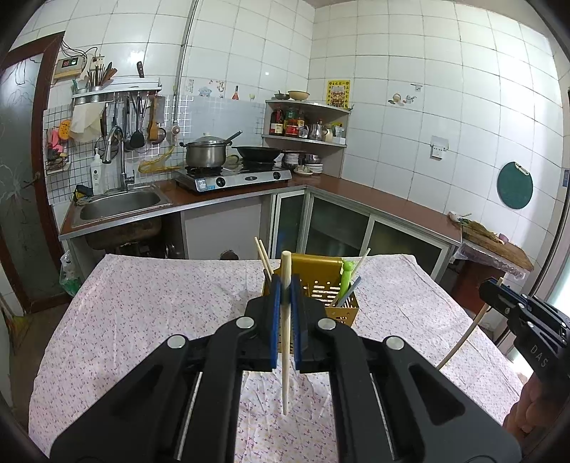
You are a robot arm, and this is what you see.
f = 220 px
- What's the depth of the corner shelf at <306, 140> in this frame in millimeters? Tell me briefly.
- 1683 mm or so.
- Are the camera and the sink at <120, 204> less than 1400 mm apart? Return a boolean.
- True
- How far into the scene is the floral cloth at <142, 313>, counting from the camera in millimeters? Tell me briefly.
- 365 mm from the camera.
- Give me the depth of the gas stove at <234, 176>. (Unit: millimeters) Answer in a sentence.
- It's 1192 mm away.
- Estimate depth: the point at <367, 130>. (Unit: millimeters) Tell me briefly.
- Close to 1675 mm.
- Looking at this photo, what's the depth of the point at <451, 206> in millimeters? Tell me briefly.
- Roughly 1326 mm from the viewpoint.
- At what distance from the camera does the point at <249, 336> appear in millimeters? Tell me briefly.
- Close to 75 mm.
